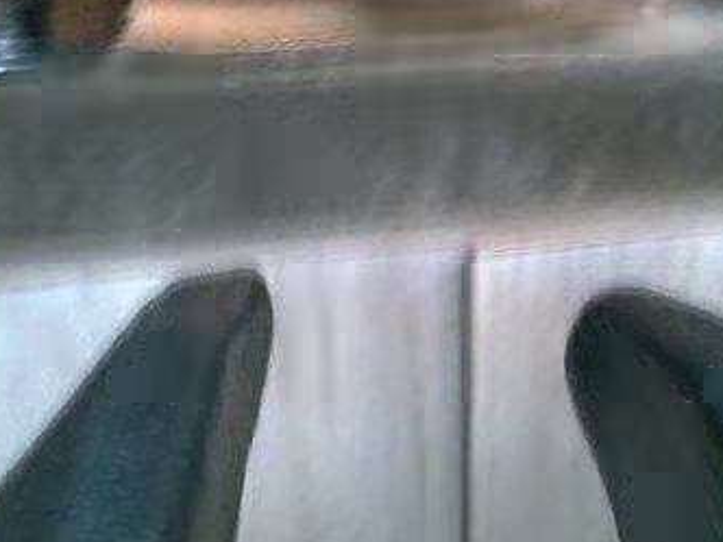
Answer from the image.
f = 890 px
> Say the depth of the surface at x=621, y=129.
44.1 cm
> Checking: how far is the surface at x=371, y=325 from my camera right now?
46.8 cm
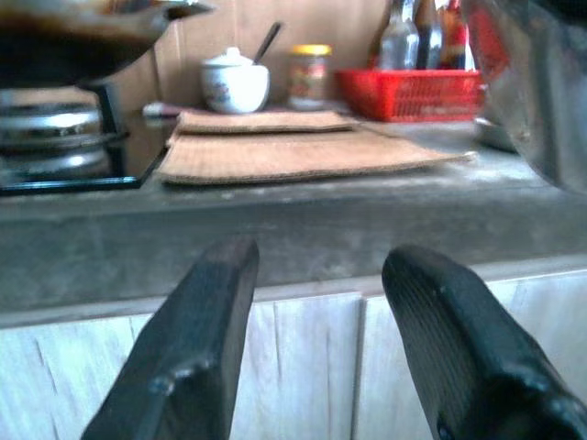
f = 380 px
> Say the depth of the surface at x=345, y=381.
35.3 cm
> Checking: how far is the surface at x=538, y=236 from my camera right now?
31.7 cm
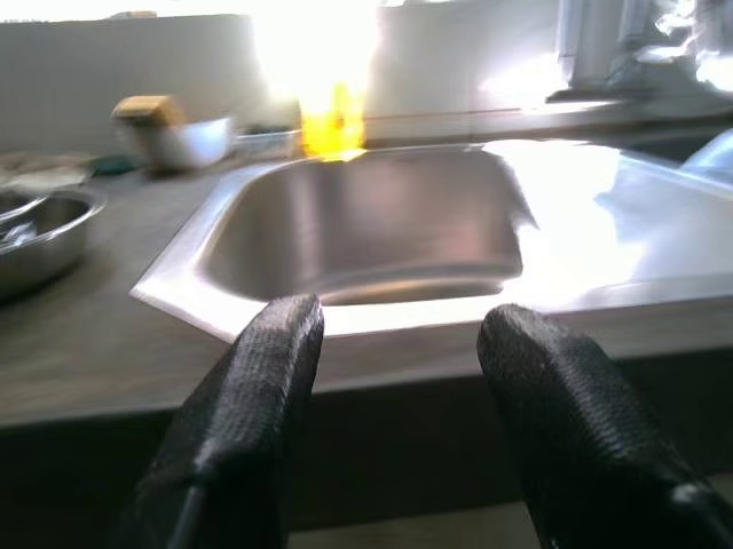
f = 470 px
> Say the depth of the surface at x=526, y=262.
63.8 cm
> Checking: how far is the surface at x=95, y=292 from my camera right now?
25.9 cm
